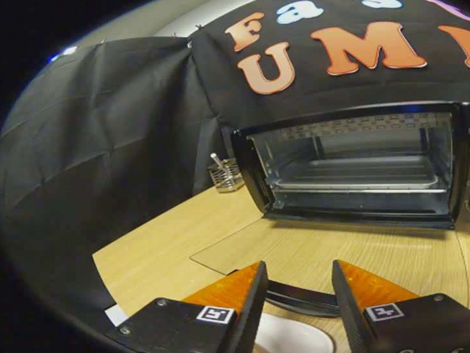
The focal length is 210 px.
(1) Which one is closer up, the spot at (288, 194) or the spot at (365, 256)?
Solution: In the depth comparison of the spot at (288, 194) and the spot at (365, 256), the closer one is the spot at (365, 256).
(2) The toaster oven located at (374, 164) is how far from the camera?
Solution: The camera is separated from the toaster oven located at (374, 164) by 29.6 cm.
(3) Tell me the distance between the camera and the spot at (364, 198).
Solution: Relative to the camera, the spot at (364, 198) sits at a depth of 23.0 cm.
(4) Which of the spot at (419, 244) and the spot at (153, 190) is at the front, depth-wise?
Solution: Of the spot at (419, 244) and the spot at (153, 190), the lower depth value goes to the spot at (419, 244).
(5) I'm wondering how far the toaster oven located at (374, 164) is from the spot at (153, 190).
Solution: Going straight from the spot at (153, 190) to the toaster oven located at (374, 164) covers 106.4 cm.
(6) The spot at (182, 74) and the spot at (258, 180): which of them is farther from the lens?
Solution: In terms of distance to the camera, between the spot at (182, 74) and the spot at (258, 180) the larger belongs to the spot at (182, 74).
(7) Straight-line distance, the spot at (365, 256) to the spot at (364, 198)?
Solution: The spot at (365, 256) and the spot at (364, 198) are 8.9 cm apart.
